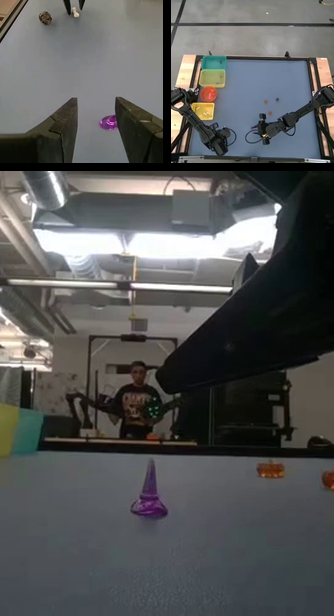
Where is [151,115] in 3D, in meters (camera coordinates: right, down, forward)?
(0.036, 0.017, 0.075)

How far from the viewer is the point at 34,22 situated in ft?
0.829

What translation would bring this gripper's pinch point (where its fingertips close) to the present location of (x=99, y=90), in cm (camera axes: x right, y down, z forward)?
(1.0, -0.7, 6.5)

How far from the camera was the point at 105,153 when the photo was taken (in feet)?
0.443

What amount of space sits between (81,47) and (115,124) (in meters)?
0.120

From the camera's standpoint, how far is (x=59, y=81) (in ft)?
0.593

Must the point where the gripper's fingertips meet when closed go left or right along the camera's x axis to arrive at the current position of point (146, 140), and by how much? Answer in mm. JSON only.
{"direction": "right", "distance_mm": 17}

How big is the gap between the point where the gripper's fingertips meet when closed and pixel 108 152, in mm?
56

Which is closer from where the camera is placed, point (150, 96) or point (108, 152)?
point (108, 152)

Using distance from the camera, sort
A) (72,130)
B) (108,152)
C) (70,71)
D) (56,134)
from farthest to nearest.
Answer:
(70,71), (108,152), (72,130), (56,134)

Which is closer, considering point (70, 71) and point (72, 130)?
point (72, 130)

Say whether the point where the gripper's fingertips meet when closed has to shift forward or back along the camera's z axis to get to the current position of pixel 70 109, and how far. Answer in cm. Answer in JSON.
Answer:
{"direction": "back", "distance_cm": 2.6}

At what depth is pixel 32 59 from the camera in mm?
203

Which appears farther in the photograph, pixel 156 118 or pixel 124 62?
pixel 124 62

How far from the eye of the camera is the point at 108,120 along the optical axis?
0.149 metres

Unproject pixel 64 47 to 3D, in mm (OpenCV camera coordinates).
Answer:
(-24, -50, 217)

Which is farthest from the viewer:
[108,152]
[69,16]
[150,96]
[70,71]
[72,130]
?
[69,16]

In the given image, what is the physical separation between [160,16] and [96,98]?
0.693 feet

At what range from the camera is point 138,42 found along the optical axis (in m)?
0.223

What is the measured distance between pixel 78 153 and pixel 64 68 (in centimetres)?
10.4

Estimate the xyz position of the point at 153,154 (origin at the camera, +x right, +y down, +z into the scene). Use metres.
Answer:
(0.029, 0.030, 0.059)

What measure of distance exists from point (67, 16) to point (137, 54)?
0.142m

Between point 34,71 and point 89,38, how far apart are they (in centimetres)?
9.8

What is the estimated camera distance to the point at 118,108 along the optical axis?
3.82 inches

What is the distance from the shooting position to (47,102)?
16.5 cm
